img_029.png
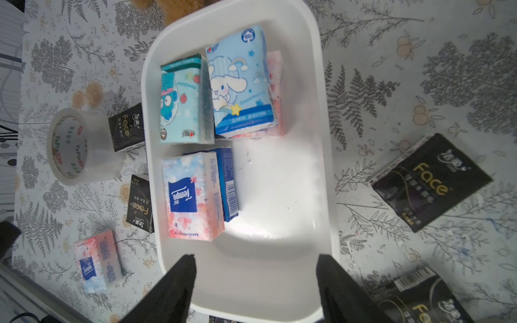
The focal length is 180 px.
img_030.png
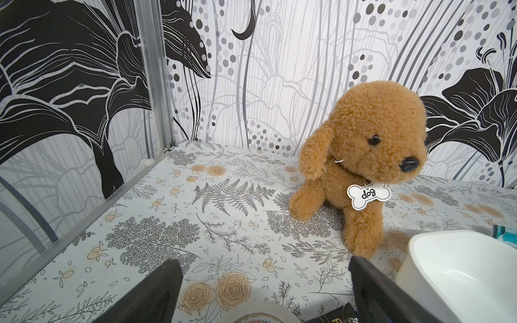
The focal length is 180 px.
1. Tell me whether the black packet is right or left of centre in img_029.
right
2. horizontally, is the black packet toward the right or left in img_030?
right
